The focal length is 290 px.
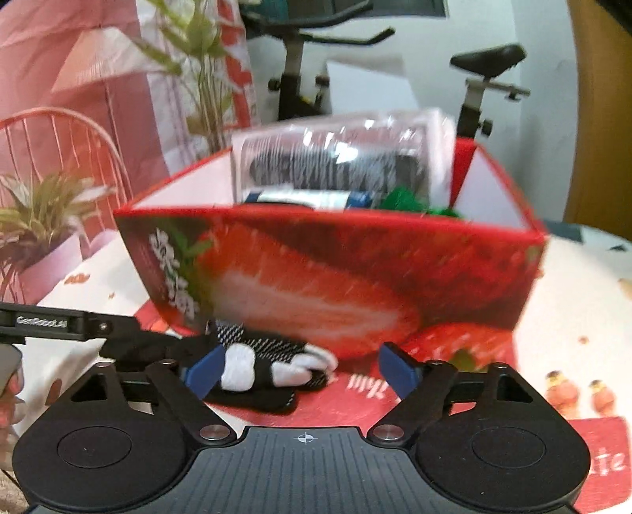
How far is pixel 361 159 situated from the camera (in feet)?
0.949

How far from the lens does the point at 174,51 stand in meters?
0.487

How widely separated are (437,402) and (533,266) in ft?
0.302

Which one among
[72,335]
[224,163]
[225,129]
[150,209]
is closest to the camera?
[72,335]

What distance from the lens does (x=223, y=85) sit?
2.162 ft

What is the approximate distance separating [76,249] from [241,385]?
450 millimetres

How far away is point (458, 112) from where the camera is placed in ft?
2.822

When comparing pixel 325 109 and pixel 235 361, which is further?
pixel 325 109

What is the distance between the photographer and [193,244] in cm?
18.9

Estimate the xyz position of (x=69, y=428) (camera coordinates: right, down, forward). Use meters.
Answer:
(-0.053, 0.035, 0.045)

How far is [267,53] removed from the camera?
0.857 metres

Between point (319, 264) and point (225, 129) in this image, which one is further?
point (225, 129)

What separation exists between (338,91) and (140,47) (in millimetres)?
595

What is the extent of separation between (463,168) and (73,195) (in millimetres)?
597

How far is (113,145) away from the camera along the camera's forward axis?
44.0cm

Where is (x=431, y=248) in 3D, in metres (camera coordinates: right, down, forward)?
(0.059, -0.013, 0.126)

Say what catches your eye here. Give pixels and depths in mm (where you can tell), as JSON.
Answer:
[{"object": "potted plant", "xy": [44, 222]}, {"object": "pink wire chair", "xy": [59, 131]}, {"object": "box", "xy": [336, 269], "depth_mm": 155}]

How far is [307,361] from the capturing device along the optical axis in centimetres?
19.4
